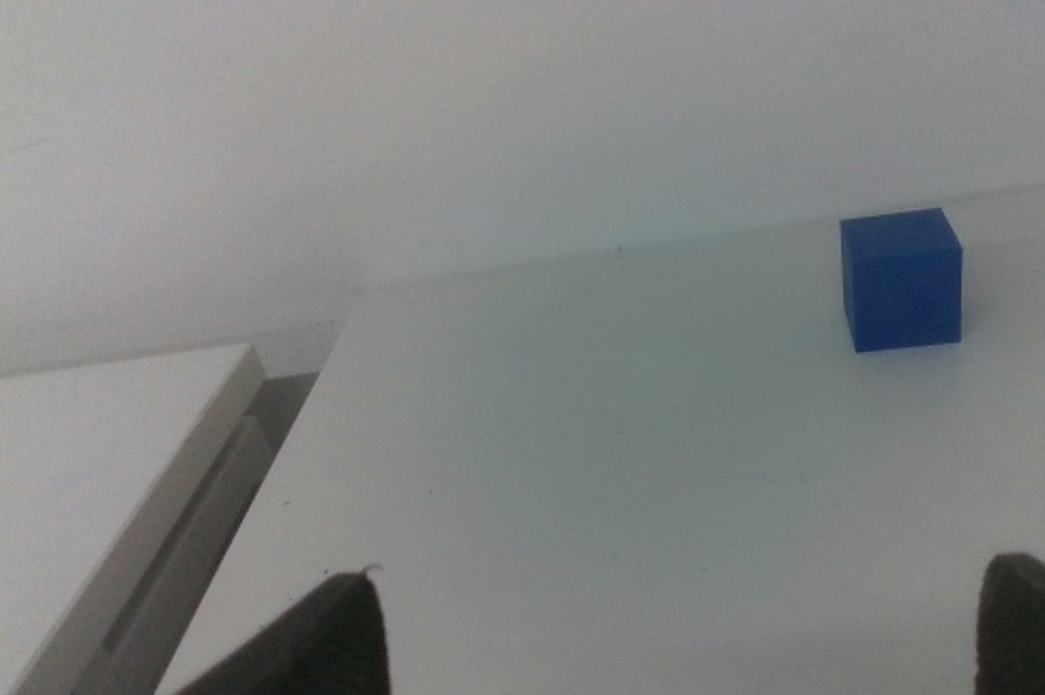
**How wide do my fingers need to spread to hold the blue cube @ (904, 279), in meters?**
0.052m.

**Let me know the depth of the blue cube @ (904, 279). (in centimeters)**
44.6cm.

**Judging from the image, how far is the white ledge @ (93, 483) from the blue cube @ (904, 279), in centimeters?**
40.5cm.

